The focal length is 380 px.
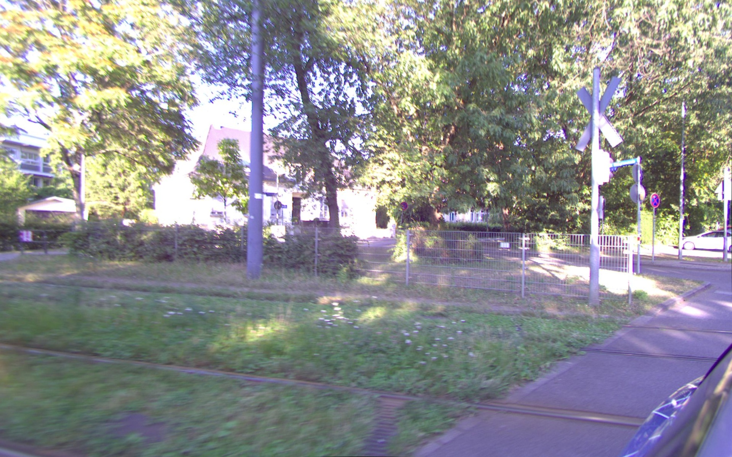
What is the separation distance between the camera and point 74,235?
44.3ft

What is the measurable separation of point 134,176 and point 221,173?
77.3ft

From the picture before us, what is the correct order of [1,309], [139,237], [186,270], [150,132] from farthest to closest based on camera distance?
[150,132]
[139,237]
[186,270]
[1,309]

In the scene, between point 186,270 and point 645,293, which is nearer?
point 645,293

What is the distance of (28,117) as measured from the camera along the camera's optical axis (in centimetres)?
1560

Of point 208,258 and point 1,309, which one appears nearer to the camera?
point 1,309

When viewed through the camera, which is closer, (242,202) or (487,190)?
(487,190)

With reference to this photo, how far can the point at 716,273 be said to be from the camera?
12753 mm

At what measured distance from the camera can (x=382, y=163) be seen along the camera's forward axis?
439 inches

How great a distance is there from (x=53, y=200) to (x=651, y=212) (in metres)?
52.8

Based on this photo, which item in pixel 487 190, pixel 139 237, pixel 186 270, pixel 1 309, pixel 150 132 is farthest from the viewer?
pixel 150 132

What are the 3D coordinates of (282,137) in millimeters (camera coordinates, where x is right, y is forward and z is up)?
(-1936, 9330, 2060)

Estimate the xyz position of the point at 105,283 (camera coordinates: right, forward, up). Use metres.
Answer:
(-5.97, 8.84, -1.34)

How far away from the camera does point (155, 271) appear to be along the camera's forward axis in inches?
399

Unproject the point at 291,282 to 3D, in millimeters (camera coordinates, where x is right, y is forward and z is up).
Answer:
(-1587, 8637, -1271)

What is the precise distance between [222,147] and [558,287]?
19499 millimetres

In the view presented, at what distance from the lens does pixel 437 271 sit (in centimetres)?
1081

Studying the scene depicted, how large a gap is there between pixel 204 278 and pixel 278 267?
6.57 ft

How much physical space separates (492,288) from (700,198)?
98.3 ft

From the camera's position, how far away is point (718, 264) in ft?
50.3

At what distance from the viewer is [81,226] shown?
45.1 feet

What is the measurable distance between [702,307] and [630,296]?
44.9 inches

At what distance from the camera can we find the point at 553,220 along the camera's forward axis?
74.6ft
